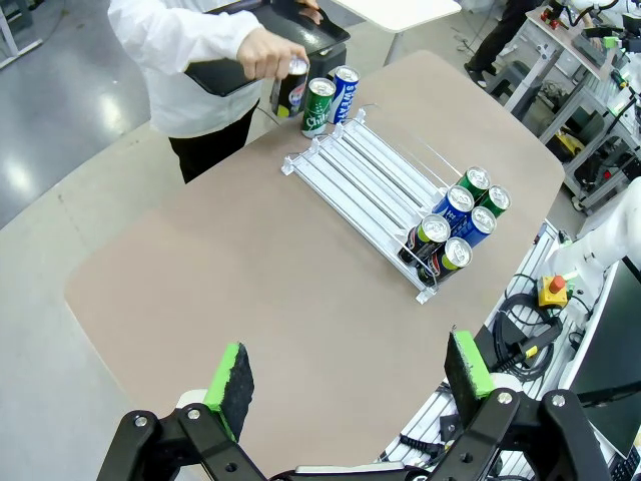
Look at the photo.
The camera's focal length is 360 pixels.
which is nearer, the point at (389, 454) or the point at (400, 39)
point at (389, 454)
Distance, the point at (439, 46) to the point at (63, 69)? In cm, please.
295.5
The point at (67, 287) further away than the point at (439, 46)? True or false?
False
Determine the distance from the point at (253, 312) to the point at (67, 287). In cm, please.
35.5
From this vantage point, how far off is the point at (558, 237)? In cm, please.
98.4
Please determine how far apart the point at (389, 454) and the point at (558, 237) are. In cm, please.
82.7
Quick one: depth of the point at (63, 69)? In cm, please.
186.8
